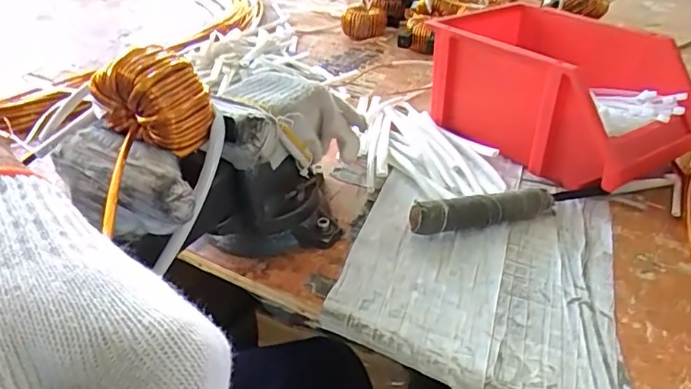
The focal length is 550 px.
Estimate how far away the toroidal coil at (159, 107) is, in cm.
35.8
